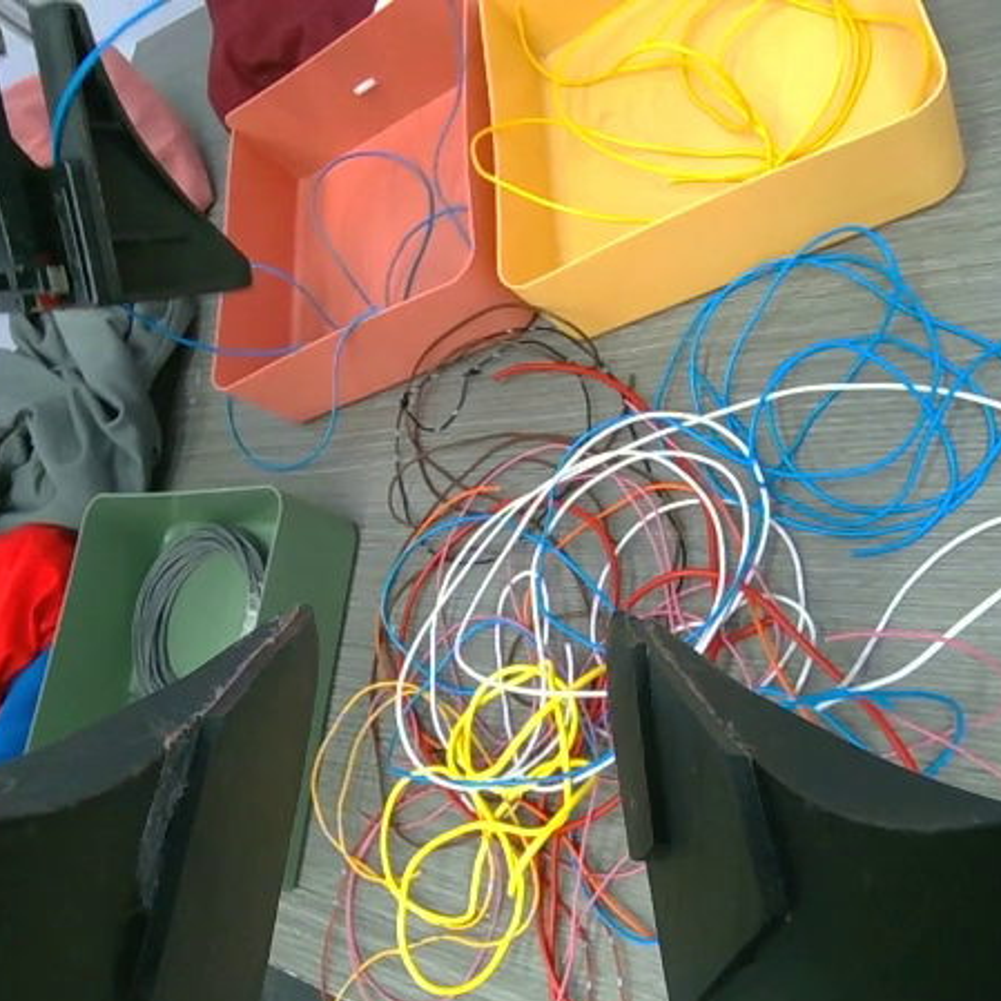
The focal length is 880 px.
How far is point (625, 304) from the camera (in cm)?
39.0
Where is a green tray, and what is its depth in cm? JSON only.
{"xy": [308, 540], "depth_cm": 44.1}
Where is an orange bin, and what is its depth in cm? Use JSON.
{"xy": [382, 90], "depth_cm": 52.8}
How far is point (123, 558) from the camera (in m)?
0.55
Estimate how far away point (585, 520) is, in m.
0.38
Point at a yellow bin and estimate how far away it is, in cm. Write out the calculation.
Location: (669, 239)
Edges: (497, 170), (959, 140)
Apparent size = √((959 - 497)² + (170 - 140)²) = 463 px
Real size ≈ 19.2 cm
Distance from the camera = focal length · real size / apparent size = 880 · 19.2 / 463 = 36.5 cm
